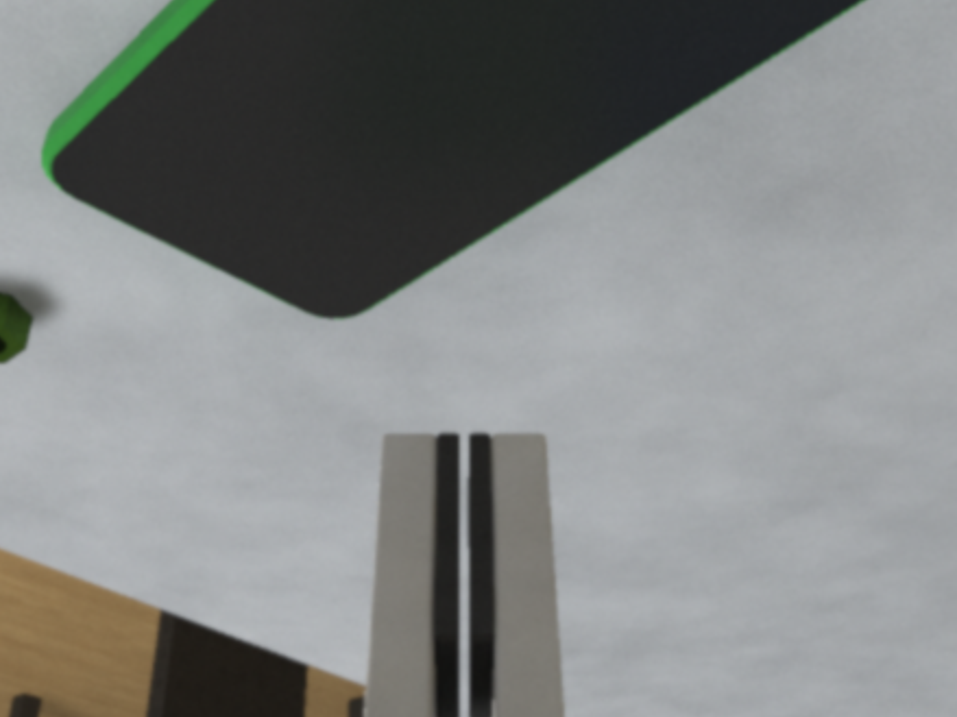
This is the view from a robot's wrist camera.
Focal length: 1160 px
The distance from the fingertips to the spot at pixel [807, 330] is 16.0 centimeters.
